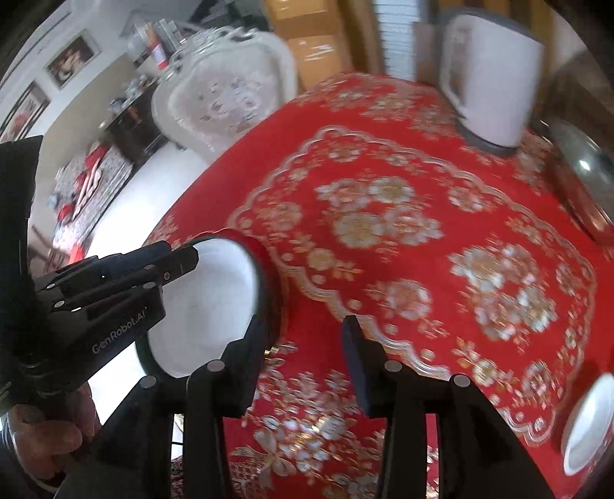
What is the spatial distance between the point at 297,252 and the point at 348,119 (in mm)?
294

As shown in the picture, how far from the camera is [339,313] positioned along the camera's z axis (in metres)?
0.247

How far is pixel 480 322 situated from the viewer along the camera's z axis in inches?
7.70

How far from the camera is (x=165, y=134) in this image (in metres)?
0.598

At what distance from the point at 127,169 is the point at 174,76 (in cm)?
262.1

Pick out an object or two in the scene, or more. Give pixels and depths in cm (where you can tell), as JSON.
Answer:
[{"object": "red cloth", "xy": [384, 161], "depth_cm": 32.2}, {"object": "white kettle", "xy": [491, 88]}]

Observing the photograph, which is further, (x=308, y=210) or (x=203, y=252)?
(x=308, y=210)

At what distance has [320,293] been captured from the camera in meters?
0.263

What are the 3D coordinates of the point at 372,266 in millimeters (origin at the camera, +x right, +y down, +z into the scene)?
(77, 7, 259)

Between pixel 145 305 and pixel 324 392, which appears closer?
pixel 145 305

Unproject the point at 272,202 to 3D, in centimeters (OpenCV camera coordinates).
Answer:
(-4.7, -8.5, 34.3)

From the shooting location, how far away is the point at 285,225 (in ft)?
1.041

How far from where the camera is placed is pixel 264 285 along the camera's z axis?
20.7 centimetres

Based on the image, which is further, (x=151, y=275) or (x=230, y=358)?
(x=151, y=275)

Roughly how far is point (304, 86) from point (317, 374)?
4.222 ft

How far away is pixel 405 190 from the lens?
29.0cm

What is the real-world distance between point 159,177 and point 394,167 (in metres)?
2.464

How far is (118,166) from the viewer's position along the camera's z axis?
2096mm
